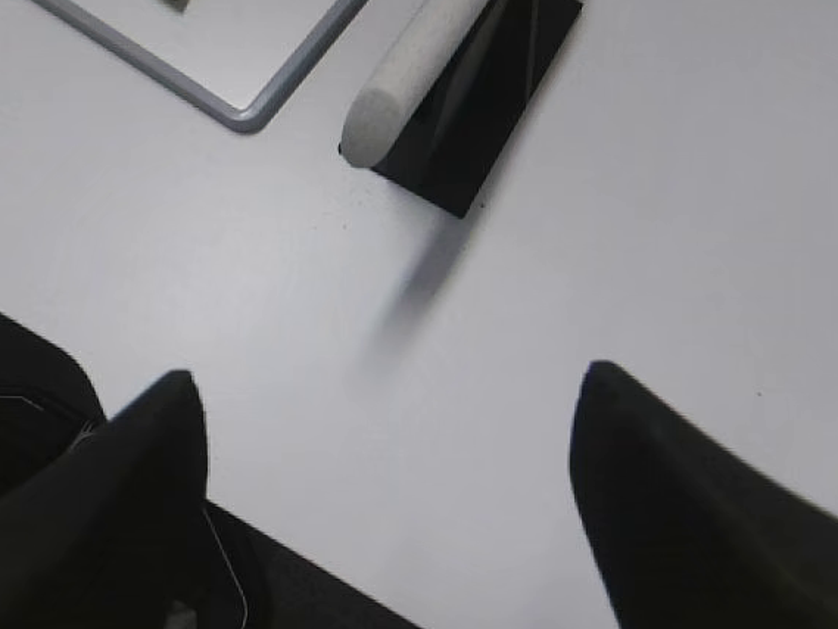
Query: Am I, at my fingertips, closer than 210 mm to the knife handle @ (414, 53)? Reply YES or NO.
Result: YES.
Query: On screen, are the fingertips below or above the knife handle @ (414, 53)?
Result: Below.
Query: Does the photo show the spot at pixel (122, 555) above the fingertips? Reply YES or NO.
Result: NO.
